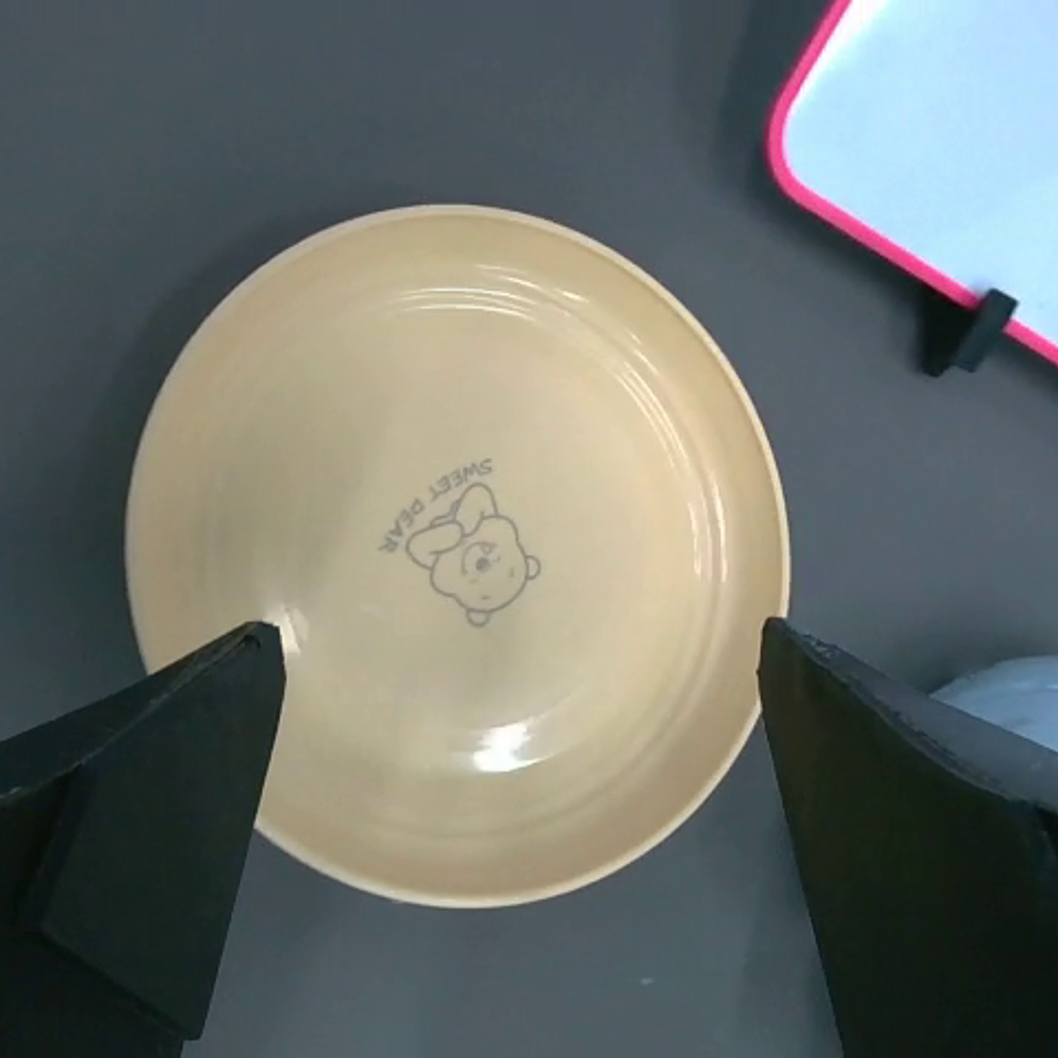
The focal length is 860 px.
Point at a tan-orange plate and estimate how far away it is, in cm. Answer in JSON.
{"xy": [448, 450], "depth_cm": 26.3}
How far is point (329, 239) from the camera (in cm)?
23.5
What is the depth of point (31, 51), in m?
0.237
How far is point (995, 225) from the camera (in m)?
0.319
